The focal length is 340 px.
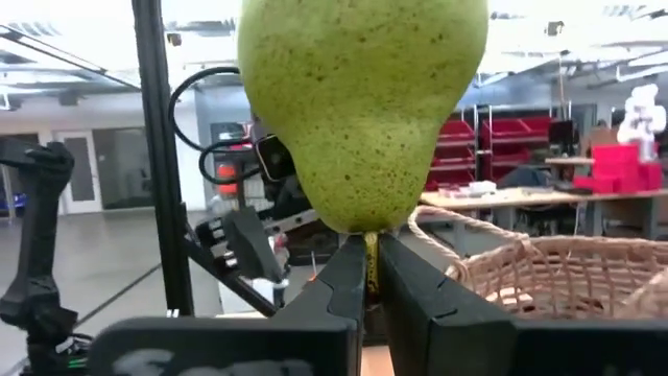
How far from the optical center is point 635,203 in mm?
2763

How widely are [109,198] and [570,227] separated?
576.7 centimetres

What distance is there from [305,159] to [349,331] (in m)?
0.07

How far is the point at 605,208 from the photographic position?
116.38 inches

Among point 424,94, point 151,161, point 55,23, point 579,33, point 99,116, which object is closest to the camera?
point 424,94

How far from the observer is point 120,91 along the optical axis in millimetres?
4735

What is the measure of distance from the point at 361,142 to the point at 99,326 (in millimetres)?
3080

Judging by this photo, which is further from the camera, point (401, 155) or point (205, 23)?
point (205, 23)

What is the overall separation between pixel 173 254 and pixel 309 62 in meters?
0.57

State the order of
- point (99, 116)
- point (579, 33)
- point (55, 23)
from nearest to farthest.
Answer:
1. point (55, 23)
2. point (579, 33)
3. point (99, 116)

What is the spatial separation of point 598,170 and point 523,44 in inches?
110.90

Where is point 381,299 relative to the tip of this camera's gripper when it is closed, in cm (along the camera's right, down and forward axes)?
(0.3, 1.2, -1.5)

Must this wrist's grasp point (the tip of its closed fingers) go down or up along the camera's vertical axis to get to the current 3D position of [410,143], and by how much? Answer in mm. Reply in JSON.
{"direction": "up", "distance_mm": 32}

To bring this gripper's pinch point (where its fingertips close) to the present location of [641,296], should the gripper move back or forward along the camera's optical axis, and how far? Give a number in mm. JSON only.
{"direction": "forward", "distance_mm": 108}

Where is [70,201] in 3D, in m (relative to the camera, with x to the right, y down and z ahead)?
(-3.867, 0.166, 4.874)

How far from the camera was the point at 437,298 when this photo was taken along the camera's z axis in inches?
2.53

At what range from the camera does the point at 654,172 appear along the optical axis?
2.45 metres

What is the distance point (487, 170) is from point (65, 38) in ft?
16.82

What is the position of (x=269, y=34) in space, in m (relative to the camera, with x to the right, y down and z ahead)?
(-0.018, -0.042, 0.091)

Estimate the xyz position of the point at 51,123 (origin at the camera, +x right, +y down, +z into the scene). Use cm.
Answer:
(-399.0, -92.8, 469.4)

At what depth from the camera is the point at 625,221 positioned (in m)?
2.97

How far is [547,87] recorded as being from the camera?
476.3cm

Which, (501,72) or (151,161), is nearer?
(151,161)

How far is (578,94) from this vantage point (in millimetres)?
4729

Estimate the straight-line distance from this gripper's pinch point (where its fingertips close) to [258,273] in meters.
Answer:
0.17

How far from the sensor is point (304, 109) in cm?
9.7

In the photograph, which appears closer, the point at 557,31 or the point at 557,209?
the point at 557,209
